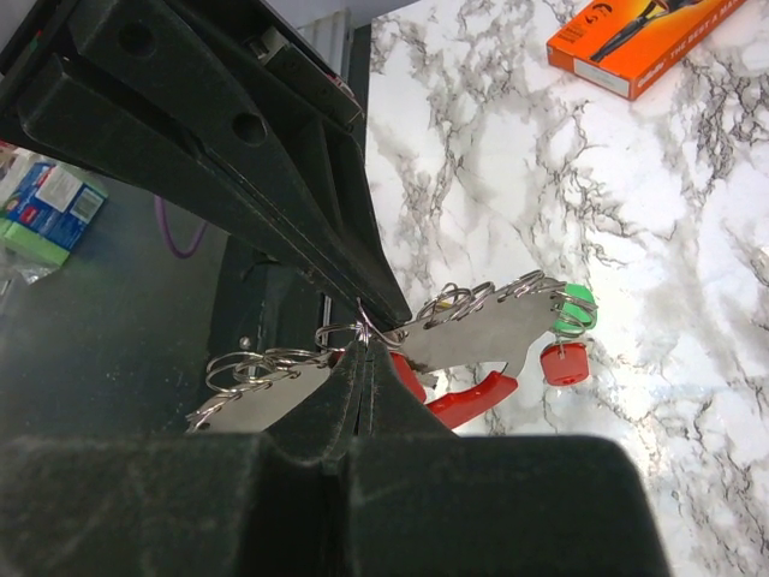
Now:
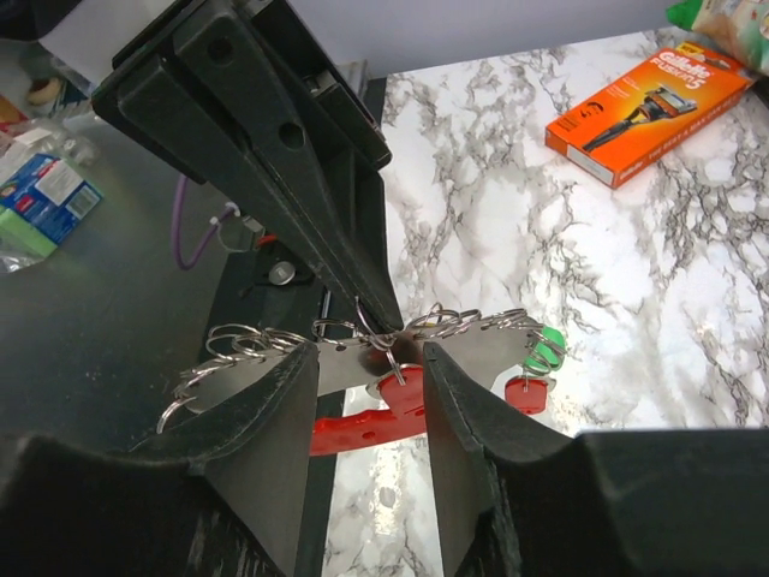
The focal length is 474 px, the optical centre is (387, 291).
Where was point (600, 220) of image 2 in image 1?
[618, 139]
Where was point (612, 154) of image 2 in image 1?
[625, 60]
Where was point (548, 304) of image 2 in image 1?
[565, 243]
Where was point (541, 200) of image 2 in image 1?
[549, 127]
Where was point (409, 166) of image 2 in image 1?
[402, 114]
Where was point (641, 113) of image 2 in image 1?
[657, 5]
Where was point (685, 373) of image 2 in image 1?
[732, 300]
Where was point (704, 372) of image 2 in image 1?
[756, 296]
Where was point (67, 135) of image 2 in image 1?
hidden
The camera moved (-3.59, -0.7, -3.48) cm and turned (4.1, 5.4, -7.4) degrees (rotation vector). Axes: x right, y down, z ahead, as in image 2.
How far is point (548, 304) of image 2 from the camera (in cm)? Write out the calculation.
In image 1: (565, 243)
Lens distortion: small
Corrected for the turn = (565, 243) rotated by (-4.1, -5.4, 7.4) degrees = (518, 298)
Disparity in x = 518 - 548 = -30 px
Pixels from centre = 518 - 387 = 131 px
Depth = (focal length · move right - pixels from centre · move ahead) / disparity = (474 · (-3.59) - 131 · (-3.48)) / (-30) = (-1701.66 - (-455.88)) / (-30) = -1245.78 / (-30) = 41.5 cm
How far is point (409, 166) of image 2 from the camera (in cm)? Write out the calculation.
In image 1: (402, 114)
Lens distortion: small
Corrected for the turn = (402, 114) rotated by (-4.1, -5.4, 7.4) degrees = (378, 152)
Disparity in x = 378 - 409 = -31 px
Pixels from centre = 378 - 387 = -9 px
Depth = (focal length · move right - pixels from centre · move ahead) / disparity = (474 · (-3.59) - (-9) · (-3.48)) / (-31) = (-1701.66 - 31.32) / (-31) = -1732.98 / (-31) = 55.9 cm
